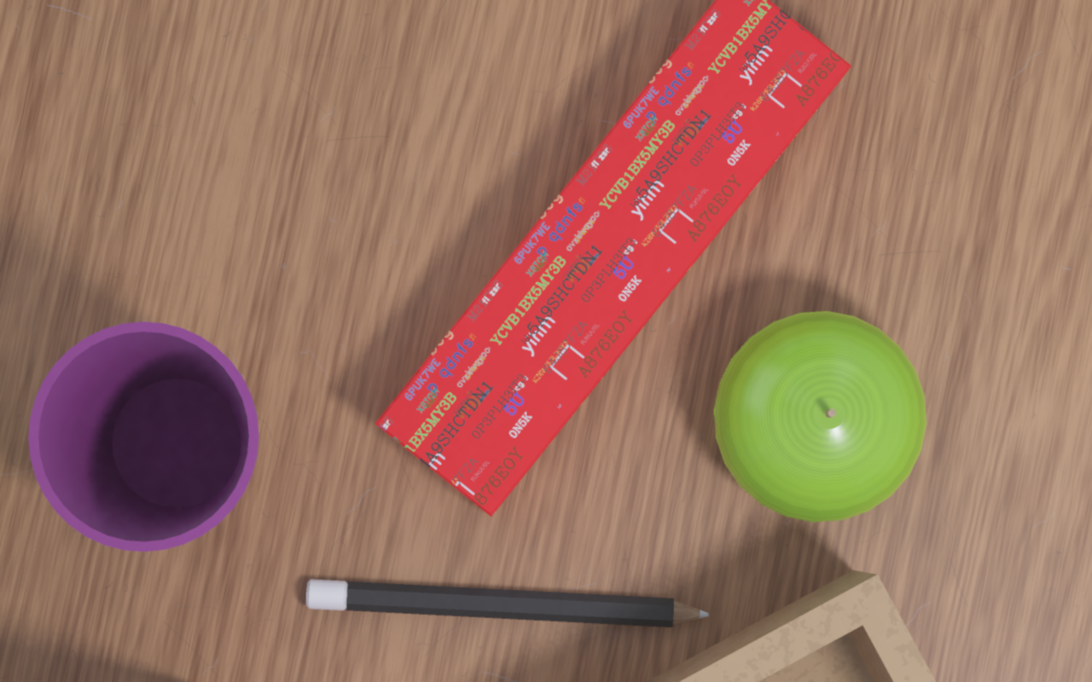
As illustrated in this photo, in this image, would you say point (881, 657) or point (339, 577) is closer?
point (881, 657)

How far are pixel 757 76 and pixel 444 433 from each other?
6.04 inches

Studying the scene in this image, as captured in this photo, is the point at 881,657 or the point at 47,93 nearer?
the point at 881,657

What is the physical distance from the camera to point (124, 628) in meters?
1.083

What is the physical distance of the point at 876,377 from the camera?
1.032 meters

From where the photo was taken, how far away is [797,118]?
1.059 m

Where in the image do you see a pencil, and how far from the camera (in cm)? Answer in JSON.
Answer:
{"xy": [498, 603], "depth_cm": 107.6}

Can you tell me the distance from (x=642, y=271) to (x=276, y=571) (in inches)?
6.23

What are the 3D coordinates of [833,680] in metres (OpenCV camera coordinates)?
(0.095, 0.112, 1.082)

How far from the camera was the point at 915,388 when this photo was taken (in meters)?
1.044

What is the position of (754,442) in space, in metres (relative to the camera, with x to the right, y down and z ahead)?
(0.066, 0.032, 1.034)

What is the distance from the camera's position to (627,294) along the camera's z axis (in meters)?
1.056

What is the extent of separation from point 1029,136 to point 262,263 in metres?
0.259

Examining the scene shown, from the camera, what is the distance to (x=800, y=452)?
1.028 meters

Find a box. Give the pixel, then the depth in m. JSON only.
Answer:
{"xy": [612, 247], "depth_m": 1.057}

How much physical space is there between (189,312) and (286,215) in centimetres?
4.6

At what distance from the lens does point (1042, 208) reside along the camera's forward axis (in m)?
1.093

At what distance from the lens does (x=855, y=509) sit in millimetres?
1044

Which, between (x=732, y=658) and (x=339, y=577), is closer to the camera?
(x=732, y=658)
